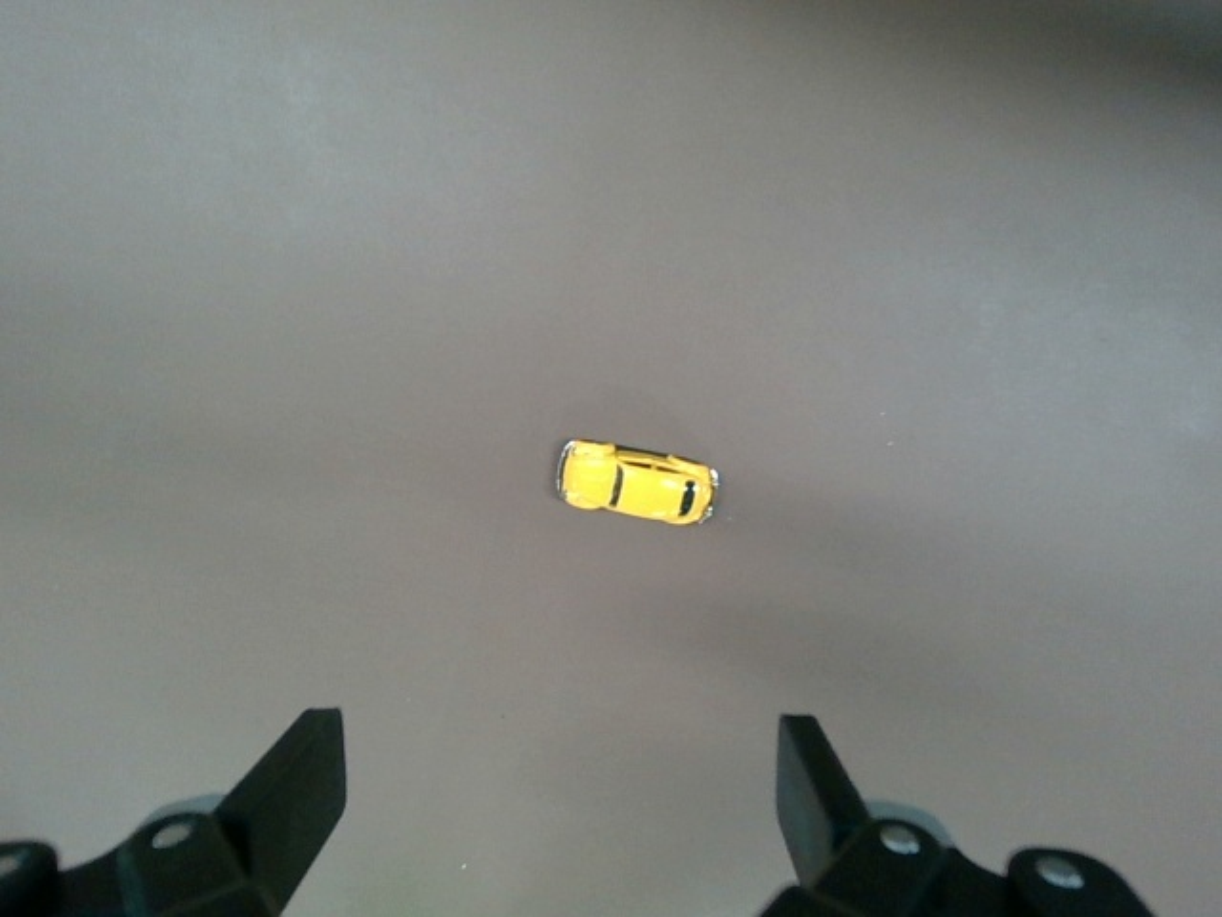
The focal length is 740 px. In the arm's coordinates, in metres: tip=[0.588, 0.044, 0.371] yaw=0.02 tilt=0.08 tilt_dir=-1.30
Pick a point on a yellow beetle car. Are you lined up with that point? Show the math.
Yellow beetle car: pixel (600, 476)
Going straight down, the gripper lands at: (584, 445)
Error right in the picture ≈ 0.011 m
Error up in the picture ≈ -0.018 m
Picture right, in the arm's axes = (cos(yaw), sin(yaw)) = (cos(0.02), sin(0.02)) = (1.000, 0.020)
Picture up, in the arm's axes = (-sin(yaw), cos(yaw)) = (-0.020, 1.000)
Move = error right × picture right + error up × picture up = 0.011 × (1.000, 0.020) + (-0.018) × (-0.020, 1.000) = (0.011, -0.018) m
Target = tip + move = (0.588, 0.044) + (0.011, -0.018) = (0.599, 0.026) m
Length of the move = √(0.011² + (-0.018)²) = 0.021 m
Lined up (within 0.02 m)? 0.021 ≥ 0.02, so no
